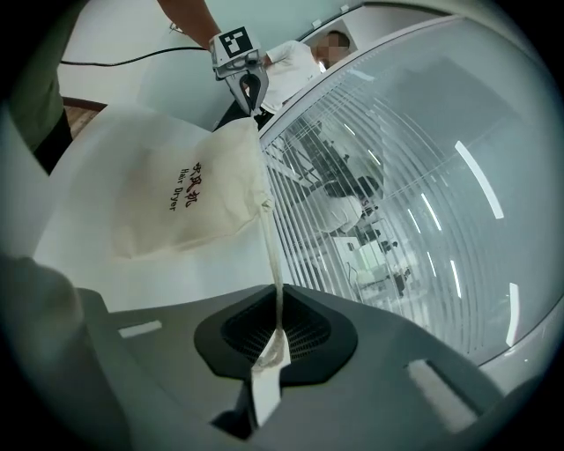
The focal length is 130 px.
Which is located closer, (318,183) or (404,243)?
(404,243)

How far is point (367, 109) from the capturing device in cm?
32.2

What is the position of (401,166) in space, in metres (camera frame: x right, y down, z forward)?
(0.321, -0.153, 0.274)

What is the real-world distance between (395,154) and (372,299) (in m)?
0.407

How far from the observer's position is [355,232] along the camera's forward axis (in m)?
0.354

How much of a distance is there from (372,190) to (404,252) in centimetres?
18.5

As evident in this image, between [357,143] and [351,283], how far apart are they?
1.415 ft

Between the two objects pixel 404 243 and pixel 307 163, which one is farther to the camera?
pixel 307 163

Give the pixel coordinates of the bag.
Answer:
(190, 189)

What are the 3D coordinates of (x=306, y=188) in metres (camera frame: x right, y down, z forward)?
(0.087, -0.127, 0.477)

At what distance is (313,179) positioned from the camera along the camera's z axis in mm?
459

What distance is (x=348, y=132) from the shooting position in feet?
1.232

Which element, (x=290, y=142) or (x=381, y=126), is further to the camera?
(x=290, y=142)

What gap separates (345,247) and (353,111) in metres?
0.468

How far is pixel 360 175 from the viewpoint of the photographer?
1.153 feet

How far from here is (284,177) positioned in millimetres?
546

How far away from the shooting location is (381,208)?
1.021 ft

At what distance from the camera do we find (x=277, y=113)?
1.753ft
